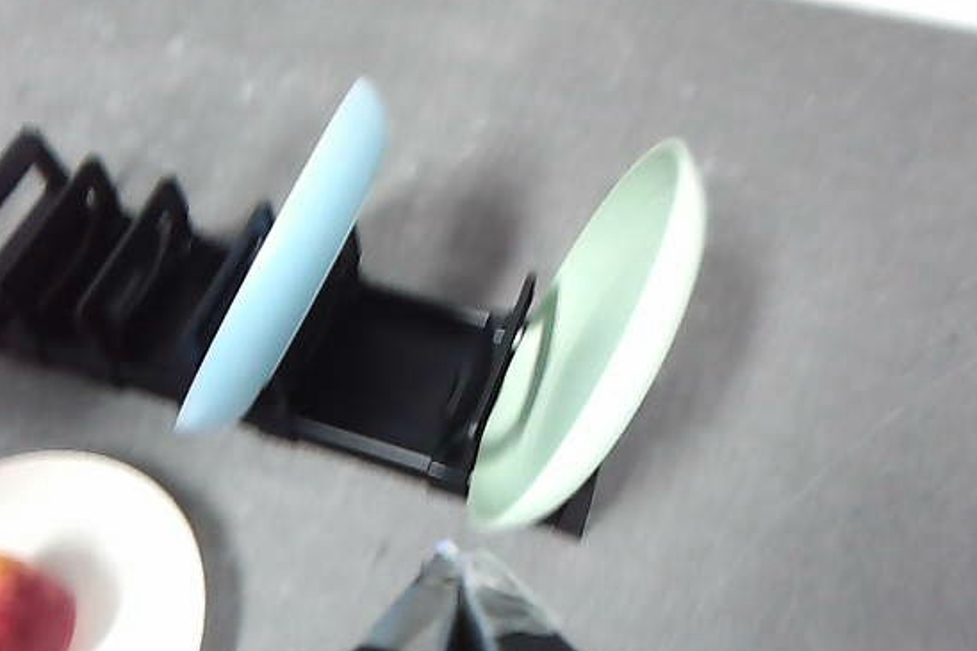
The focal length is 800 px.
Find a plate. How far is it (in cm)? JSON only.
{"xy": [311, 230], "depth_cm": 33.0}
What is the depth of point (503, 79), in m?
0.622
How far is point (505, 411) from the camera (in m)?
0.460
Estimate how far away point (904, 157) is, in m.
0.567
